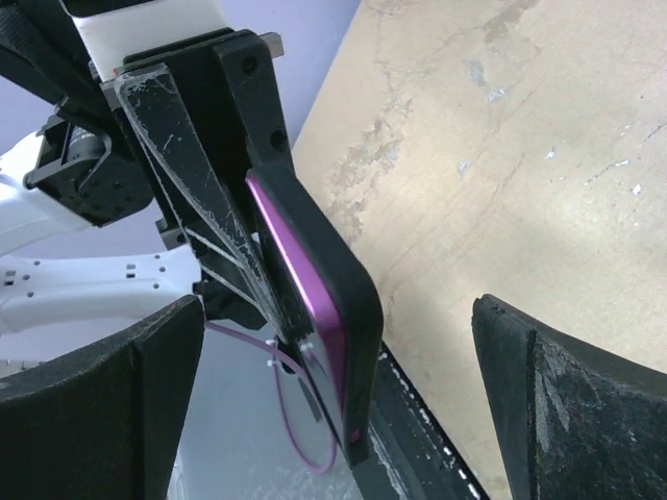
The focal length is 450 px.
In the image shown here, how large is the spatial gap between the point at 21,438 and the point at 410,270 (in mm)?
392

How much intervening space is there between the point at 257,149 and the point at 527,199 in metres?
0.236

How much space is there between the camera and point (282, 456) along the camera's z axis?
54.6cm

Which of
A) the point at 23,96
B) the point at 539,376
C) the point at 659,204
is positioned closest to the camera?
the point at 539,376

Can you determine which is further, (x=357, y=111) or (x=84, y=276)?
(x=357, y=111)

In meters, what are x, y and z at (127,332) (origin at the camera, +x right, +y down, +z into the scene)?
(-0.049, 0.020, 0.109)

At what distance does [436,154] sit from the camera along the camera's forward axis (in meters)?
0.440

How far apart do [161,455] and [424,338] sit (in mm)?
319

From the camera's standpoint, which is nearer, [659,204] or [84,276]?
[659,204]

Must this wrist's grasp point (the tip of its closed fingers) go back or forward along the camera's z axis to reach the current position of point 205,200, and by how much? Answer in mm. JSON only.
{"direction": "forward", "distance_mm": 39}

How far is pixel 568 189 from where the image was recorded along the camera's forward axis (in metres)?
0.320

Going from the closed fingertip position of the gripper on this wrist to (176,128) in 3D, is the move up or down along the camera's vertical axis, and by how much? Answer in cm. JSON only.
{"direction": "up", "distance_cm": 6.6}

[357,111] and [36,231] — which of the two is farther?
[357,111]

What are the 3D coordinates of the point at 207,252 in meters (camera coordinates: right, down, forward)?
(-0.065, 0.001, 0.236)

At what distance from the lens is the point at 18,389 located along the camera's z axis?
0.243 ft

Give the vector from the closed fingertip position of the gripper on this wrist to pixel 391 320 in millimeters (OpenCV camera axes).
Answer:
(56, 52, 298)

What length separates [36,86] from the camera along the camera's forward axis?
251mm

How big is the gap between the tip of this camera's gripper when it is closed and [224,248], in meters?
0.080

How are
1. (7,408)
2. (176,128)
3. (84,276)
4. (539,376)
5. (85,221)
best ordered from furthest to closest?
(84,276)
(85,221)
(176,128)
(539,376)
(7,408)

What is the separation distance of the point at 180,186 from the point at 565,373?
0.156 metres

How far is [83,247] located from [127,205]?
1.546ft

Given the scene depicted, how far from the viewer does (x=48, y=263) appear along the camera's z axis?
0.433 metres

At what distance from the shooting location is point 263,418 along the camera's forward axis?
604 millimetres

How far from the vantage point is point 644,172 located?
28.0cm

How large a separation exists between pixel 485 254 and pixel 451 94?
0.169m

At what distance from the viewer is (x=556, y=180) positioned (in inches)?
12.98

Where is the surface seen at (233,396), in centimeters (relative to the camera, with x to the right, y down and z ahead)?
(-15.3, 22.5, 69.4)
